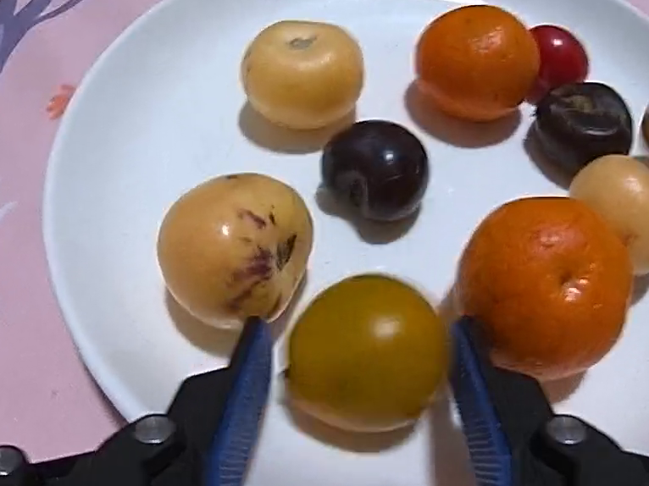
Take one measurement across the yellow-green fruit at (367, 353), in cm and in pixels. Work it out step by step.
True size ≈ 3.7 cm
Endpoints: (367, 273), (367, 433)
Apparent size = 433 − 273 = 160 px
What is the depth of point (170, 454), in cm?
7.4
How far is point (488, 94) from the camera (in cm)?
17.6
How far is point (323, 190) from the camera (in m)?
0.174
